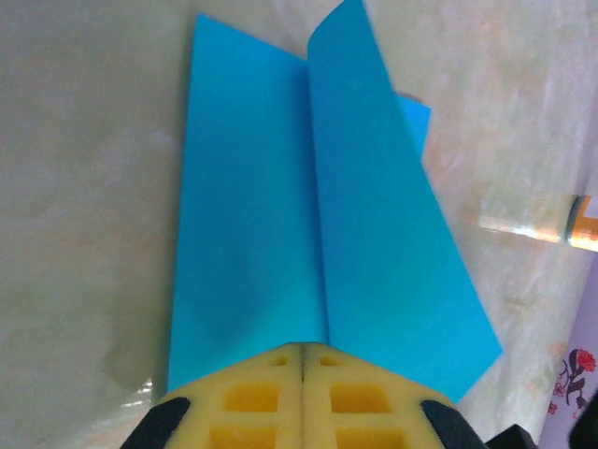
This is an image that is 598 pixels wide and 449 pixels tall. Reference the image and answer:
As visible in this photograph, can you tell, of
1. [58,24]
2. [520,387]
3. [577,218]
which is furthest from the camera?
[520,387]

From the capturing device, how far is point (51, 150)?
66mm

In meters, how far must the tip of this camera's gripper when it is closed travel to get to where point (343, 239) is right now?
0.028

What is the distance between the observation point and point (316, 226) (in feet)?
0.367

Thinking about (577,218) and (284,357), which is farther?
(577,218)

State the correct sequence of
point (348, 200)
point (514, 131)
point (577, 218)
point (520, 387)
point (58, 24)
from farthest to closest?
point (520, 387)
point (577, 218)
point (514, 131)
point (348, 200)
point (58, 24)

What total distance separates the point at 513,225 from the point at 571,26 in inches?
5.37

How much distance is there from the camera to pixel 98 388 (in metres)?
0.081

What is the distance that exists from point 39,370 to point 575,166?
40.8cm

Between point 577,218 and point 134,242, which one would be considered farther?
point 577,218

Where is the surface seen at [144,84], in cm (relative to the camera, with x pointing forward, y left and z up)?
(7.4, 3.1, 2.8)

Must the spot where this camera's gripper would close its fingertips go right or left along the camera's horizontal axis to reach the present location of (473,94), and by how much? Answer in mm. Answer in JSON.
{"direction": "right", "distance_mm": 80}

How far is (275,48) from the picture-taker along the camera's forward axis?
9.1 centimetres

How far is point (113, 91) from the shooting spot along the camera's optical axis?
0.231ft

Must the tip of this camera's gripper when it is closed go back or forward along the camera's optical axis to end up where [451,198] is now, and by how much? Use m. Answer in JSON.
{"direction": "forward", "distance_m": 0.082}

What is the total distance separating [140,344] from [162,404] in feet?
0.085

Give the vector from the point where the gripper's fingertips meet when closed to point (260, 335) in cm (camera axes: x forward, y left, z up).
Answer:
(1.0, 1.2, -0.2)

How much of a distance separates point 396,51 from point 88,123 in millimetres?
101

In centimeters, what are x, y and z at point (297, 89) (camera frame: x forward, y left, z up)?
(9.8, 0.0, 3.6)

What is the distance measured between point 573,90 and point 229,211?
309mm

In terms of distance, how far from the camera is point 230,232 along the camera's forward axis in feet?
0.306

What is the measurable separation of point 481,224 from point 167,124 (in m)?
0.188

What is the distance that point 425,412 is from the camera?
0.198 feet

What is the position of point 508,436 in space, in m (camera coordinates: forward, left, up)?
(0.184, -0.106, -0.107)

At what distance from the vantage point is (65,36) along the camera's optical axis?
6.4 cm

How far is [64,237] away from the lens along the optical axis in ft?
0.230
